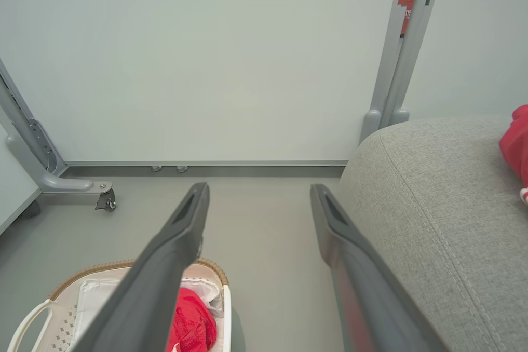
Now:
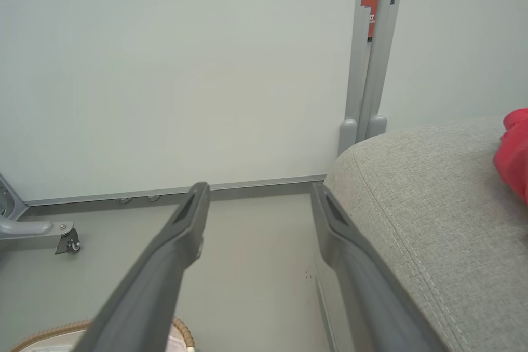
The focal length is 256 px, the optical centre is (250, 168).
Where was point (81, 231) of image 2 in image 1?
[117, 192]
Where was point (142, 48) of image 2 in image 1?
[192, 28]
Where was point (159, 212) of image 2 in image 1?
[186, 182]
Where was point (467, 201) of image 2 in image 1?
[474, 175]
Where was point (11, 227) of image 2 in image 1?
[55, 182]
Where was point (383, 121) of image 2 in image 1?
[406, 114]
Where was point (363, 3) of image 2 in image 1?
[399, 2]
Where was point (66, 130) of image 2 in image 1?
[112, 98]
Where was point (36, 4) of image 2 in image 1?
out of view
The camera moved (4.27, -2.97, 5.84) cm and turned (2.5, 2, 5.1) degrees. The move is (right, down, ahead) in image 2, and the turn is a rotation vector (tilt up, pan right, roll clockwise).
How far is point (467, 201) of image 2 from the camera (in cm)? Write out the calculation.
Same point in image 1: (474, 175)
Lens distortion: too large to triangulate
Depth ≈ 21.1 cm
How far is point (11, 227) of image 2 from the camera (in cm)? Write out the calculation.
Same point in image 1: (55, 182)
Lens distortion: too large to triangulate
Depth ≈ 62.9 cm
